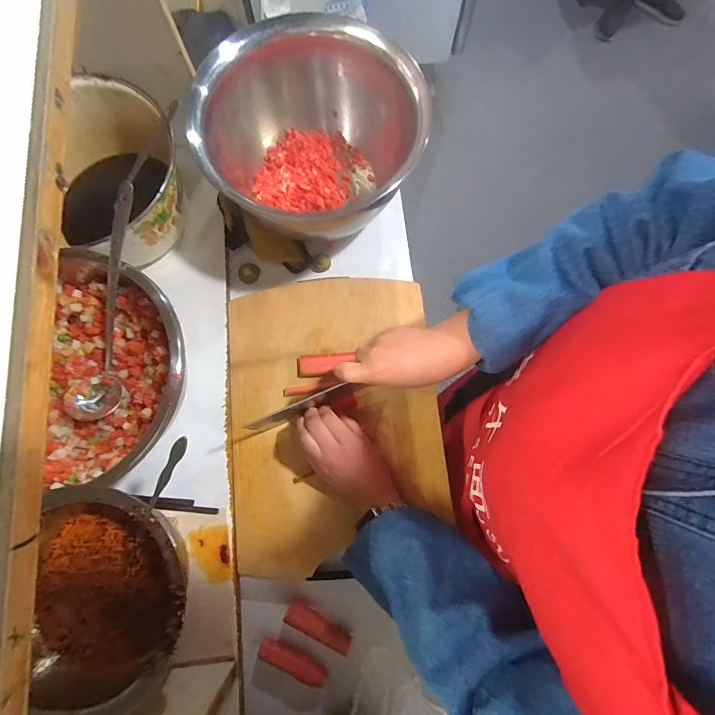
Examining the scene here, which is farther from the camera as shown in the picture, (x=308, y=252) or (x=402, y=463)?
(x=308, y=252)

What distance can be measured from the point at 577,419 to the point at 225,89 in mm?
514

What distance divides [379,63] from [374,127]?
0.308 feet

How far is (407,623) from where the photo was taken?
14.48 inches

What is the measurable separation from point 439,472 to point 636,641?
330 millimetres

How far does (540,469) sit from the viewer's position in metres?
0.25

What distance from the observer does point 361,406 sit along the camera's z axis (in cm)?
51.5

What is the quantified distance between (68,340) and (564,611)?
59.1 centimetres

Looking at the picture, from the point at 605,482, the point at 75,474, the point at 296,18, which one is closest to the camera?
the point at 605,482

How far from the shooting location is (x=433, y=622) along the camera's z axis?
1.095 feet

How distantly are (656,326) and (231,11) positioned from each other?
1.73 m

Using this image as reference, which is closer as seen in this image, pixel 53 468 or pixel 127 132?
pixel 53 468

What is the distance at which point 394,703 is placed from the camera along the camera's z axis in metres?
0.41

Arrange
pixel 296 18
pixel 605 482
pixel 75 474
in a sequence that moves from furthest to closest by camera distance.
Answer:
pixel 296 18
pixel 75 474
pixel 605 482

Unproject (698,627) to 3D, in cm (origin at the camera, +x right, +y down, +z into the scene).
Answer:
(16.1, 12.7, 18.1)

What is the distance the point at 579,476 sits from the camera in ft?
0.72

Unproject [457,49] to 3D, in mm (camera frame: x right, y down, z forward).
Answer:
(416, -1287, 1596)

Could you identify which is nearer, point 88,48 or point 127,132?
point 88,48

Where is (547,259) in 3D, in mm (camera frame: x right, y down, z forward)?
(169, -87, 340)

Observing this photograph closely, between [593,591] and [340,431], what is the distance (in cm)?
29.4

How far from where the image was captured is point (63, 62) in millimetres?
248

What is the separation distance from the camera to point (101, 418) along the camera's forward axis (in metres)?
0.47

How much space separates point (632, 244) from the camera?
30.4 cm
